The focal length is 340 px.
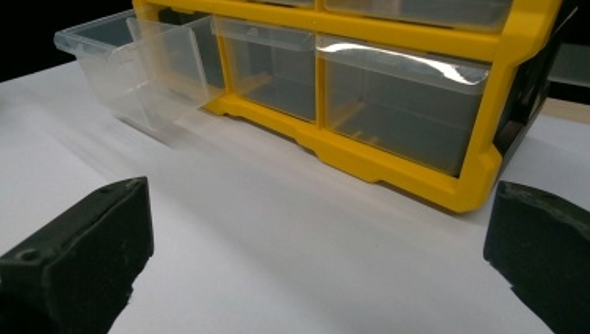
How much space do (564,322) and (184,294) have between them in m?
0.182

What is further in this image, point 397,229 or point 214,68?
point 214,68

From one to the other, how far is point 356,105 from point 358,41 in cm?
5.2

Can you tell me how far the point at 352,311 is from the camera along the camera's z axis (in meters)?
0.187

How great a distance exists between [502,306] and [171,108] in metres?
0.295

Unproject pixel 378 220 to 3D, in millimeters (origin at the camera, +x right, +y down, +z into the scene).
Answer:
(58, 37, 240)

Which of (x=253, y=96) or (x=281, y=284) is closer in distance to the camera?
(x=281, y=284)

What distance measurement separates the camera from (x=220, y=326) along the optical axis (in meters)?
0.184

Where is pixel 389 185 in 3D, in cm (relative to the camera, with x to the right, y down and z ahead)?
(7.4, 1.5, 26.9)

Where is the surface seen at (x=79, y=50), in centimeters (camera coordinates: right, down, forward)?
(-19.5, -10.5, 29.9)

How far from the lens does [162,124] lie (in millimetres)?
317

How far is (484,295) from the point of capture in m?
0.190

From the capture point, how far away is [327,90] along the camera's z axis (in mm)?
273

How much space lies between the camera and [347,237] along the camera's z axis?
0.229m

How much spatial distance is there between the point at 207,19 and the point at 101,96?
0.146 meters

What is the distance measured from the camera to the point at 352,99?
0.857 ft

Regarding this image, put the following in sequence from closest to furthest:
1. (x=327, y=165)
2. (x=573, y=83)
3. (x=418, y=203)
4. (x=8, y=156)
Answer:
(x=418, y=203) → (x=327, y=165) → (x=8, y=156) → (x=573, y=83)

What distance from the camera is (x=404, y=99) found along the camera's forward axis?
231 millimetres

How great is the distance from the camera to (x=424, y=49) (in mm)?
198

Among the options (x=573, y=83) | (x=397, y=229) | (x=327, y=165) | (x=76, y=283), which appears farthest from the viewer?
(x=573, y=83)

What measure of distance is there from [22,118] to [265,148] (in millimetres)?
322

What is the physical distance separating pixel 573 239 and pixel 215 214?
0.718 feet
